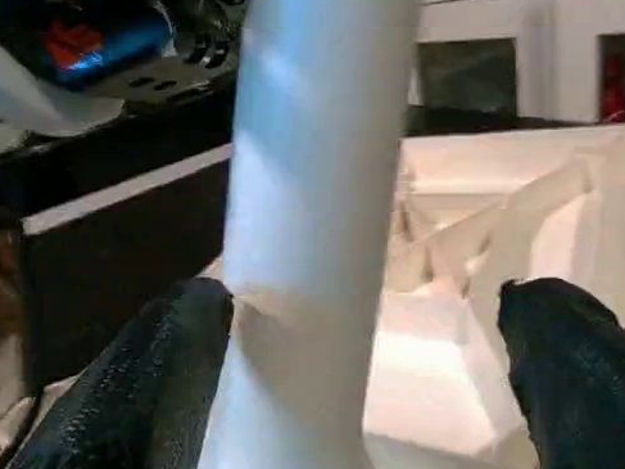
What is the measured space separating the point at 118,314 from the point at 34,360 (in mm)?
78

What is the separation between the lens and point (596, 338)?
7.2cm

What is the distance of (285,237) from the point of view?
120 millimetres

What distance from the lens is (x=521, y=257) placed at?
0.39 m

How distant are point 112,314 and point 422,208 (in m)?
0.32

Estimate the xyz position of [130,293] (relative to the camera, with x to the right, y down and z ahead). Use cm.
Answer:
(-18.0, 5.9, 50.5)

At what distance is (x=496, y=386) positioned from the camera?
10.80 inches

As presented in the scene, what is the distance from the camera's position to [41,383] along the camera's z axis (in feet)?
1.30

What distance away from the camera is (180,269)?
0.53 meters

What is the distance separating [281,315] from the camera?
0.394 feet

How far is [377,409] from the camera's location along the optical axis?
274 millimetres

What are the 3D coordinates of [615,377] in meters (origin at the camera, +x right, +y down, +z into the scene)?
(0.040, 0.019, 0.065)
